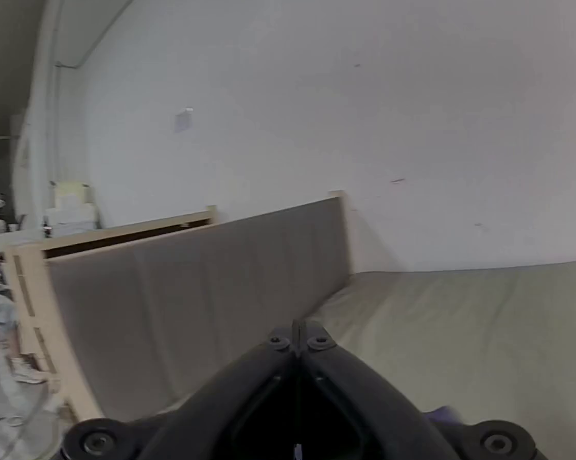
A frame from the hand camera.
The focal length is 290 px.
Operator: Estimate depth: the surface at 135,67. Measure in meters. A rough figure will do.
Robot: About 2.20 meters.
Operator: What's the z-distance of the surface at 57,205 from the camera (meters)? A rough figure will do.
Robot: About 2.63 meters.
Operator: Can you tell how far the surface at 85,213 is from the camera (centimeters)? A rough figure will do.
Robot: About 288 centimeters.
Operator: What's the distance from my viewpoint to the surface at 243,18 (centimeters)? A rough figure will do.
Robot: About 143 centimeters.
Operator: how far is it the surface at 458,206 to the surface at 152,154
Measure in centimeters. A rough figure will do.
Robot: About 221 centimeters.
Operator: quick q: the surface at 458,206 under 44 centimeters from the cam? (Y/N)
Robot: N.
